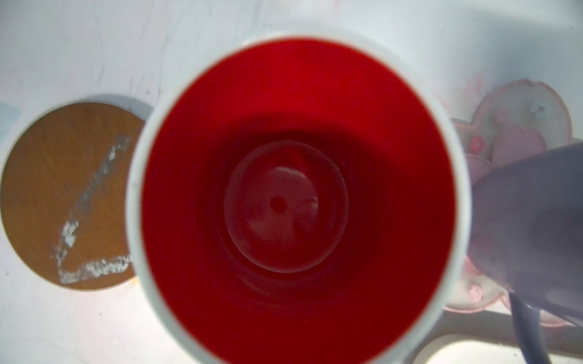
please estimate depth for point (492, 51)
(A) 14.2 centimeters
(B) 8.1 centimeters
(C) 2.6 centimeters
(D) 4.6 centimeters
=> A
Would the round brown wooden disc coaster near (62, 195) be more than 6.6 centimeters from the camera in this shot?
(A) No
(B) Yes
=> B
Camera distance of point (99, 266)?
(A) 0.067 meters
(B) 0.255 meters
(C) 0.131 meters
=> C
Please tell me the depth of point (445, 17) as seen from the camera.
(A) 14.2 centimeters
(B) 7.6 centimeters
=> A
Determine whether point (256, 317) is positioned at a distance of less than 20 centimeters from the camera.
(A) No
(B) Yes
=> B
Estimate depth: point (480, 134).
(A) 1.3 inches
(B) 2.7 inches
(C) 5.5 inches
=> C
